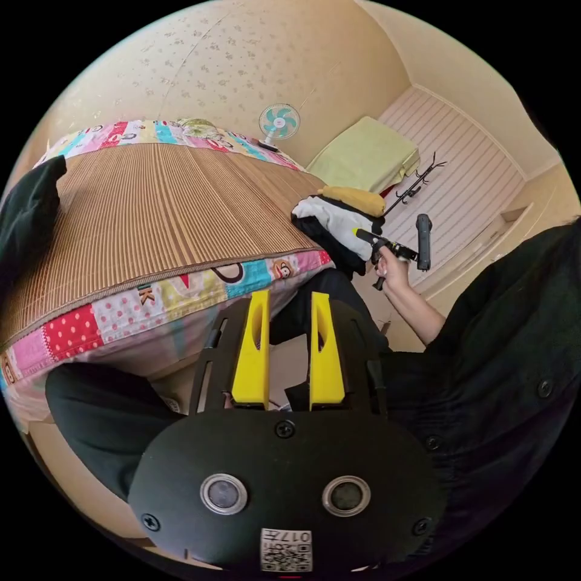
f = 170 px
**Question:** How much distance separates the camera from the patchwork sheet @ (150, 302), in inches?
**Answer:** 8.6

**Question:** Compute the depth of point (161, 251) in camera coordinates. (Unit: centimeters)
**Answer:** 25.2

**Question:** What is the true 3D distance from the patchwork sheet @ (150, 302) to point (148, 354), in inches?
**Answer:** 5.4

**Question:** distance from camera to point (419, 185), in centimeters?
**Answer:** 153.4

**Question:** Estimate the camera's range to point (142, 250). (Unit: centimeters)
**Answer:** 22.8

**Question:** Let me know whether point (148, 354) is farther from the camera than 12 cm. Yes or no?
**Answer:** yes

